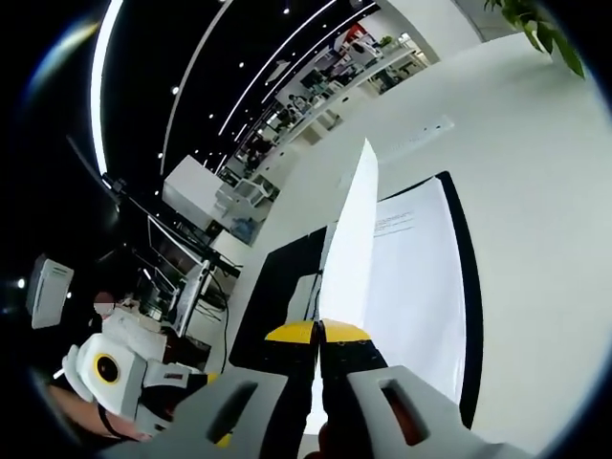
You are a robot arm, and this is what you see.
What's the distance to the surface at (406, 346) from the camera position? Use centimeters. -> It's roughly 14.8 cm from the lens.
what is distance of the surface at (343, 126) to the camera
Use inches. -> It's roughly 33.2 in from the lens.
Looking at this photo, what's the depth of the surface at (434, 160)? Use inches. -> Somewhere near 10.6 in.
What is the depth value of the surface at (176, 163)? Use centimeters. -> 385.0 cm or so.
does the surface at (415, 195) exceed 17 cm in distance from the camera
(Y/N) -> Y
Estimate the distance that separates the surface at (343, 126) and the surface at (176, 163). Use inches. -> My estimate is 187.0 in.
